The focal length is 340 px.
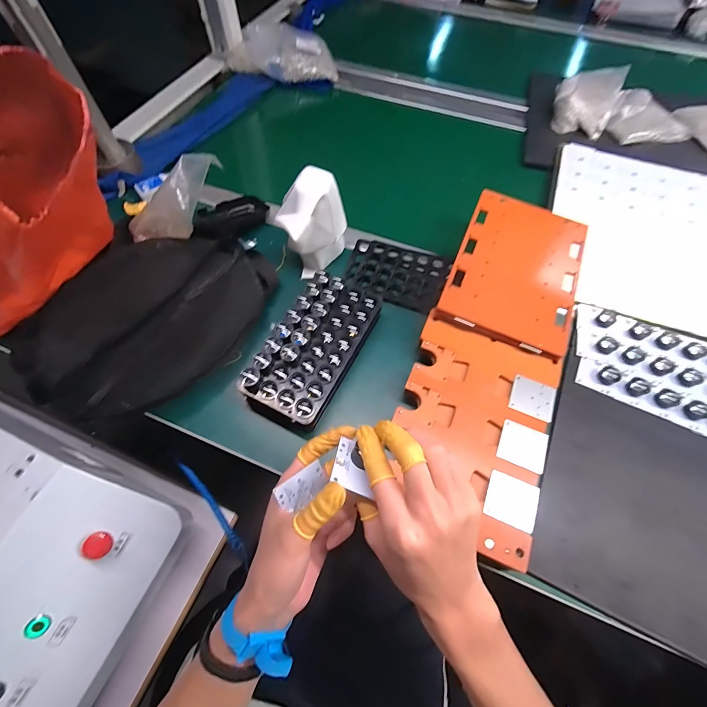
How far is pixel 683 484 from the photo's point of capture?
380 millimetres

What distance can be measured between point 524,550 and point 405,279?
0.36 metres

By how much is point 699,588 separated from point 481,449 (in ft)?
0.79

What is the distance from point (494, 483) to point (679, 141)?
0.78 meters

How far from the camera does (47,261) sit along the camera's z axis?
1.235 feet

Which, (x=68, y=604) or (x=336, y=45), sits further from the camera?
(x=336, y=45)

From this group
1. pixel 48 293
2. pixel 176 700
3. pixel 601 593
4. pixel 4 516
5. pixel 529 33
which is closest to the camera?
pixel 176 700

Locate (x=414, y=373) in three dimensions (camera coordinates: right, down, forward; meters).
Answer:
(0.073, 0.024, 0.407)

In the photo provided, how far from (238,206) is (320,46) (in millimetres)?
524

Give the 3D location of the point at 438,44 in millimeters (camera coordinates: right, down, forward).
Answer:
(276, -1007, 1111)

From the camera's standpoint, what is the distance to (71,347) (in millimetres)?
398

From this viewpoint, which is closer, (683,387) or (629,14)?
(683,387)

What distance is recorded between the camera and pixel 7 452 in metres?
0.40

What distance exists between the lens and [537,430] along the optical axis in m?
0.38

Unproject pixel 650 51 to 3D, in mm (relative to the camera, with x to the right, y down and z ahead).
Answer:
(828, -842, 949)

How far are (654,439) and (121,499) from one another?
654mm

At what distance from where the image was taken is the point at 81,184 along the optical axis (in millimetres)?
383

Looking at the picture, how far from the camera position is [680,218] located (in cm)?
56.3

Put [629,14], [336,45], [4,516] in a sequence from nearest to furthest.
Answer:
[4,516], [629,14], [336,45]

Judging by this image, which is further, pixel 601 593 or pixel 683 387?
pixel 683 387

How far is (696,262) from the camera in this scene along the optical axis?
525mm

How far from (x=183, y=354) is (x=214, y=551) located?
1.097 ft

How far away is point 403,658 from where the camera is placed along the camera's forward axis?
425 mm
